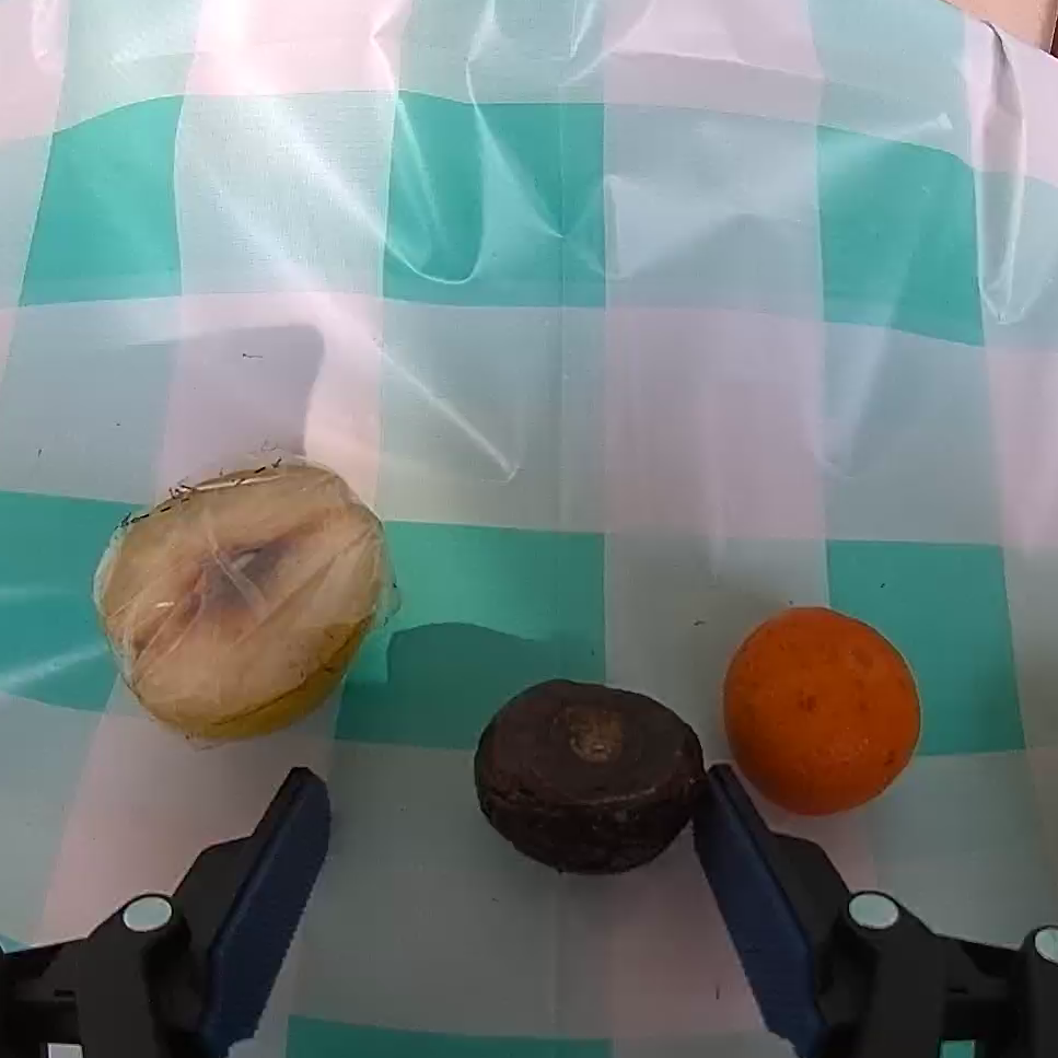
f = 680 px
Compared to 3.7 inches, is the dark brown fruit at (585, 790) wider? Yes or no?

No

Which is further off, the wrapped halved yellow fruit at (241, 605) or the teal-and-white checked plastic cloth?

The teal-and-white checked plastic cloth is deeper.

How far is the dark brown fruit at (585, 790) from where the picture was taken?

4 inches or so.

